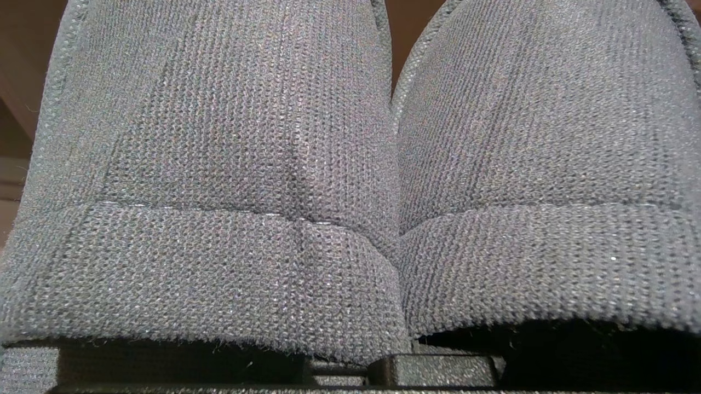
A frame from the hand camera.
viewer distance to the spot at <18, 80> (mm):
635
